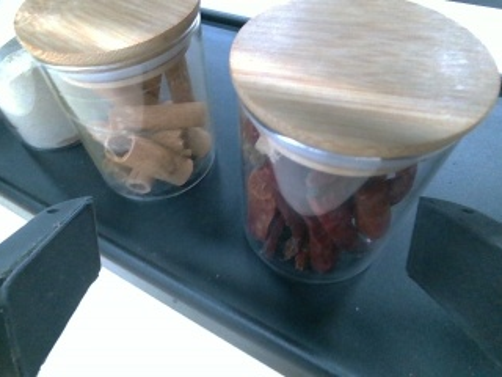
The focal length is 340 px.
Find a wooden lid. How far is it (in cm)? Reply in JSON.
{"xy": [364, 76], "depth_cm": 8.6}
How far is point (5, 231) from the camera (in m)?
0.179
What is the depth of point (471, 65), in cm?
8.6
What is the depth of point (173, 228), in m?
0.164
